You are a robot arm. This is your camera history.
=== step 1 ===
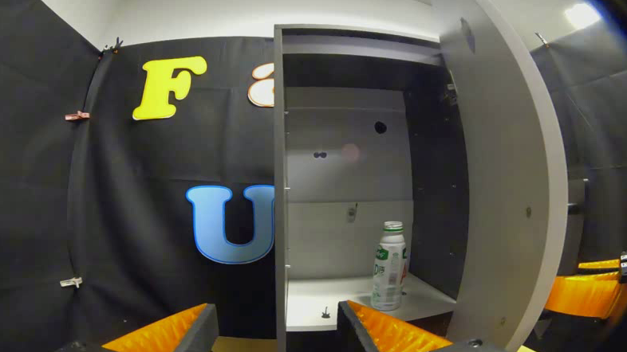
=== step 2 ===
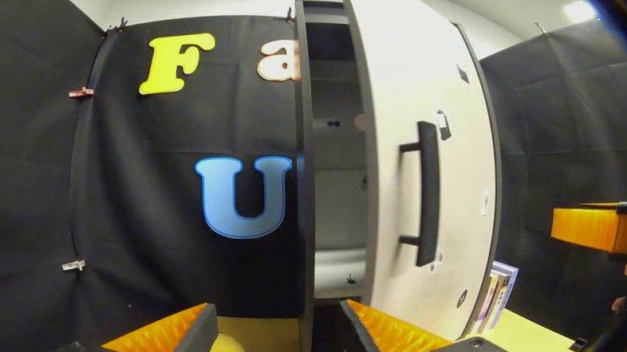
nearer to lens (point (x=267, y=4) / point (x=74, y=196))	point (x=74, y=196)
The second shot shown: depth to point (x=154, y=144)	73 centimetres
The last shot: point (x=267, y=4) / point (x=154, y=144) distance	89 centimetres
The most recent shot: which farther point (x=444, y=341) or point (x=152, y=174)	point (x=152, y=174)
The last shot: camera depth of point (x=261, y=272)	79 centimetres
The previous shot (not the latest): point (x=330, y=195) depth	66 centimetres
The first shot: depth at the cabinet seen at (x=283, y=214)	37 centimetres
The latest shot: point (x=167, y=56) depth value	76 centimetres
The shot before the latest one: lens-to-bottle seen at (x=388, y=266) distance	44 centimetres
